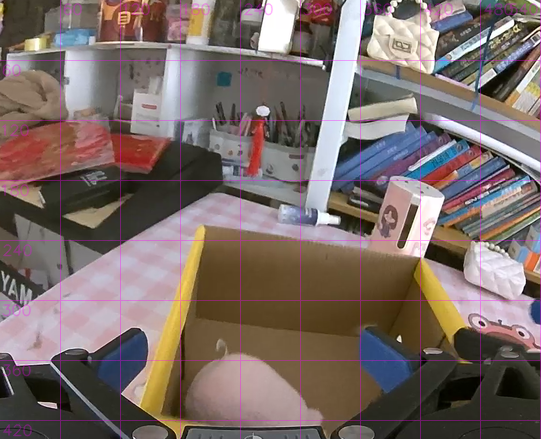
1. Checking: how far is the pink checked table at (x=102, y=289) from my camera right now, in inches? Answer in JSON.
{"answer_in": 15.3}
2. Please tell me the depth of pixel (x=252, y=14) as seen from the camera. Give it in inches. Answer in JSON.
{"answer_in": 27.3}
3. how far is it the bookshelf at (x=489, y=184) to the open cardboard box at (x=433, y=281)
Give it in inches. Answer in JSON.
{"answer_in": 17.1}
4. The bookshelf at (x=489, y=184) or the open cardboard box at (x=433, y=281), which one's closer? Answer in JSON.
{"answer": "open cardboard box"}
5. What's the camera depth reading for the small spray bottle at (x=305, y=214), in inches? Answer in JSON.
{"answer_in": 25.2}
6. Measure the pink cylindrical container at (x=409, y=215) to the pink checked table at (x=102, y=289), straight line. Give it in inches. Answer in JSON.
{"answer_in": 15.4}
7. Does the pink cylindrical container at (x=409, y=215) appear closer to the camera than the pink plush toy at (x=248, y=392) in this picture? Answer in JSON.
{"answer": false}
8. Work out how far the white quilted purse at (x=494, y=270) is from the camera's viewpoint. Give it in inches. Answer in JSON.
{"answer_in": 20.6}
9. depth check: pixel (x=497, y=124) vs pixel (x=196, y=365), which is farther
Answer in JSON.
{"answer": "pixel (x=497, y=124)"}
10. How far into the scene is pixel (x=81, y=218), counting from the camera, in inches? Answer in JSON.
{"answer_in": 20.3}
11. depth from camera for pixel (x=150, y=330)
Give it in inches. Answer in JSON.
{"answer_in": 13.6}
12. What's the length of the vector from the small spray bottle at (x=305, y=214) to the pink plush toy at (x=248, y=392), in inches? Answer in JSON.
{"answer_in": 17.5}
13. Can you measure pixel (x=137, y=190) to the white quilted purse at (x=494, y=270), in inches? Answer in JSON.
{"answer_in": 25.4}
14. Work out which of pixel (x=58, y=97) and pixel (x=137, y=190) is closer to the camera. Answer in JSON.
{"answer": "pixel (x=137, y=190)"}
